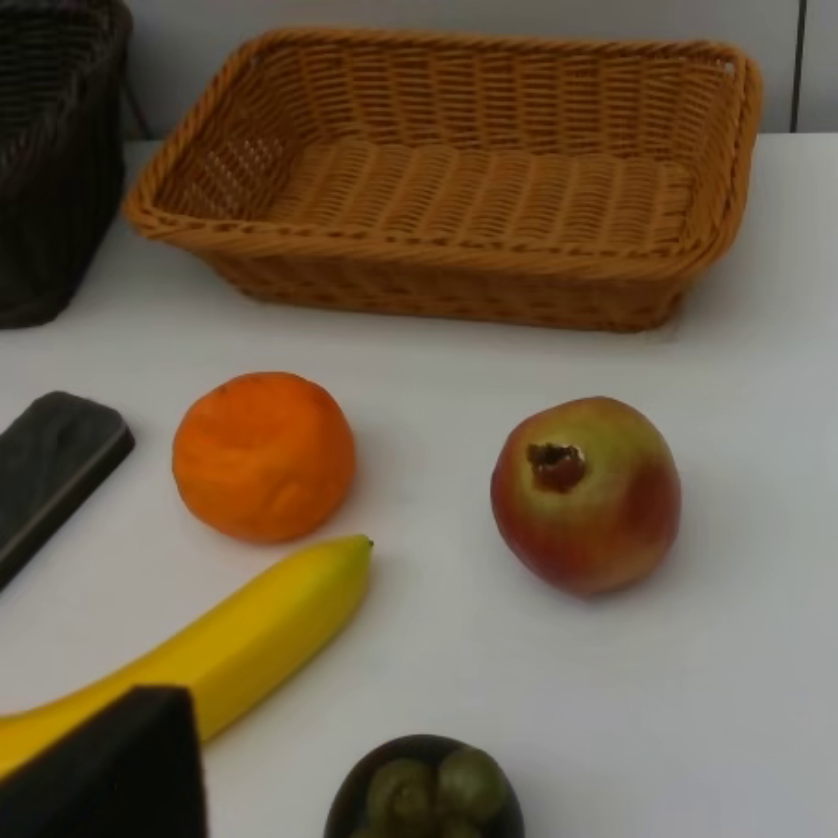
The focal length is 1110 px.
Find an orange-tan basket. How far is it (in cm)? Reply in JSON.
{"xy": [526, 180], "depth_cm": 64.7}
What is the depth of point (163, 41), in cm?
69.0
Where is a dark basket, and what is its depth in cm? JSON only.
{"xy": [61, 47], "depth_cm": 67.4}
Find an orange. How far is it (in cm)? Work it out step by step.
Pixel: (263, 463)
Edge pixels: (172, 456), (354, 456)
Size in the image = 354 - 172 = 182 px
Physical size ≈ 7.2 cm
Depth = focal length * physical size / size in the image = 1110 * 7.2 / 182 = 43.9 cm
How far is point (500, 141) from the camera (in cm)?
66.5
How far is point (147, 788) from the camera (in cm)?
10.1
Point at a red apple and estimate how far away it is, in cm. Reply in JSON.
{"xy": [583, 480], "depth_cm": 39.6}
